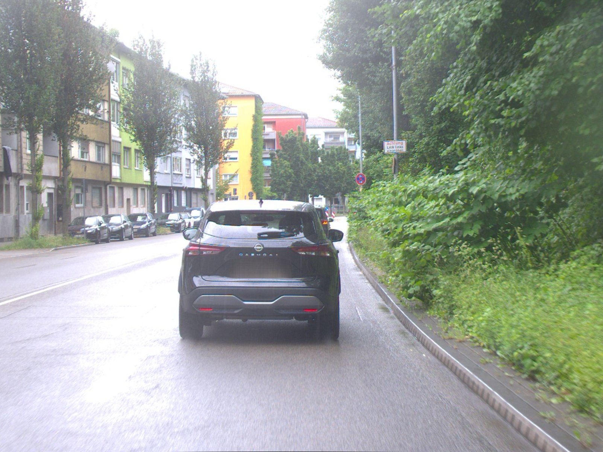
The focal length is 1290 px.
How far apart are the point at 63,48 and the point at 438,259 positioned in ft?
134

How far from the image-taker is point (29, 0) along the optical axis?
53654 millimetres

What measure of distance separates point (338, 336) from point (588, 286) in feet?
8.85

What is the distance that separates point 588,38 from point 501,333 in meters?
3.93

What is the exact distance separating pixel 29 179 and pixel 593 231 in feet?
164

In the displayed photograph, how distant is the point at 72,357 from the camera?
509 inches

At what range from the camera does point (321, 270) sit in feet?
44.6

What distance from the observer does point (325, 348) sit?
13581mm

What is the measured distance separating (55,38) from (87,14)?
23.3ft

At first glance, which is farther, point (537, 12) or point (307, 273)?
point (537, 12)

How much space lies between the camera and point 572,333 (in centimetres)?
976

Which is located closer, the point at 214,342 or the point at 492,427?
the point at 492,427

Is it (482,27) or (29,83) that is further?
(29,83)

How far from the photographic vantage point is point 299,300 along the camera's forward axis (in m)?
13.5

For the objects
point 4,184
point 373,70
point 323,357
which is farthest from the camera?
point 4,184

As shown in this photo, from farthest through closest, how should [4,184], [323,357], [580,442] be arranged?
[4,184] > [323,357] > [580,442]

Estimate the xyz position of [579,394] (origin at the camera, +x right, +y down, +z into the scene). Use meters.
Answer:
(1.91, 1.15, 8.93)

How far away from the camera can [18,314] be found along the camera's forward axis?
18113mm

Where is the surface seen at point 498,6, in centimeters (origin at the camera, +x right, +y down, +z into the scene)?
(229, -253, 1502)

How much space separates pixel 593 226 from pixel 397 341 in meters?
6.19

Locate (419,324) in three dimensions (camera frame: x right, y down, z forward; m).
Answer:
(1.48, 1.23, 16.31)

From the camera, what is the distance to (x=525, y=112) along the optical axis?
49.5ft

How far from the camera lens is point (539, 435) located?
844 cm
